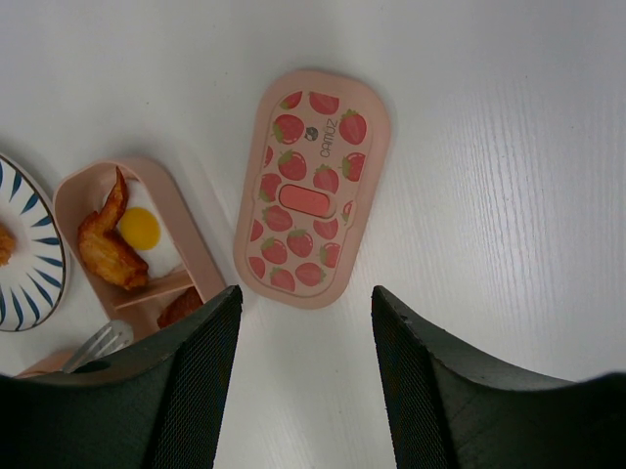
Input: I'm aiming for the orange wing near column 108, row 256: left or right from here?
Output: left
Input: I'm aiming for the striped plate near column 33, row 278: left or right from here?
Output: left
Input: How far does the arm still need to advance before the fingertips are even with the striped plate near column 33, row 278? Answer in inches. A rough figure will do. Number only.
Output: 6
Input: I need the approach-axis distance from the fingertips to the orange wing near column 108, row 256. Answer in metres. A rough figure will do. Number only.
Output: 0.12
